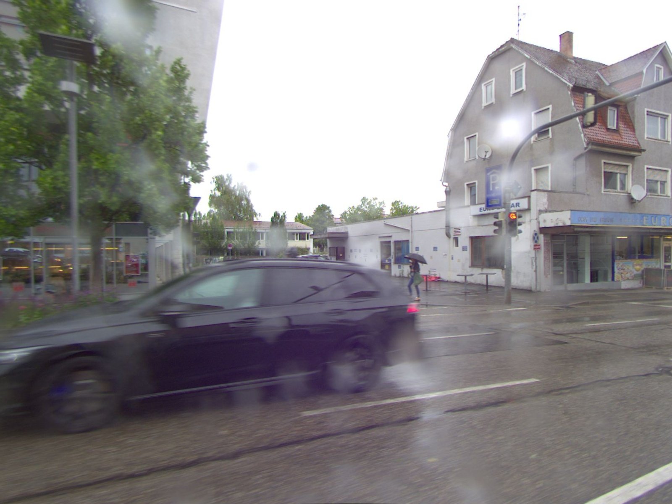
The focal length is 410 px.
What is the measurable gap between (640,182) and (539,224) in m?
7.85

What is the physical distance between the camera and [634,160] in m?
20.5

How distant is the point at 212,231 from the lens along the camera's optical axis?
7667cm

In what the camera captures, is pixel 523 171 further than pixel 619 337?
Yes

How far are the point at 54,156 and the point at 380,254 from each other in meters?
21.9

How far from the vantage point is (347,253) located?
119 feet

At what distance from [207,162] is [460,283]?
15.1m

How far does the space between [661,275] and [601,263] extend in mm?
2925

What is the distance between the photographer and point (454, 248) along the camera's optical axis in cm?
2299

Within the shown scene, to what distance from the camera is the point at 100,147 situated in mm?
11695

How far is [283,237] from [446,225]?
59.2 meters

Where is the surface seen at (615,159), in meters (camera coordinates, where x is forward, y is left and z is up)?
(19.91, -13.82, 4.38)

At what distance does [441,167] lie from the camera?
28.1 m

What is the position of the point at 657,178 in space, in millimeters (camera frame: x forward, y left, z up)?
(21560, -17253, 3794)

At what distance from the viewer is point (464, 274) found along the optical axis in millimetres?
22164

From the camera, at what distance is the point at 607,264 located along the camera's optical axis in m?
19.6

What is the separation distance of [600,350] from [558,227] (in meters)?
11.4

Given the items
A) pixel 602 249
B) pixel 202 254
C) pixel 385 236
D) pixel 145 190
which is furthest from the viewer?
pixel 202 254

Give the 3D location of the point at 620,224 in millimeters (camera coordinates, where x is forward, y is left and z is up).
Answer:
(17611, -12480, 1131)

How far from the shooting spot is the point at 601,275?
65.2ft

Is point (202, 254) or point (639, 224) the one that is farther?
point (202, 254)

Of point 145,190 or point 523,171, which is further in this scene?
point 523,171

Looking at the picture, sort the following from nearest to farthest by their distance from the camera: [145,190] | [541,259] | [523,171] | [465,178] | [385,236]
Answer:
[145,190]
[541,259]
[523,171]
[465,178]
[385,236]
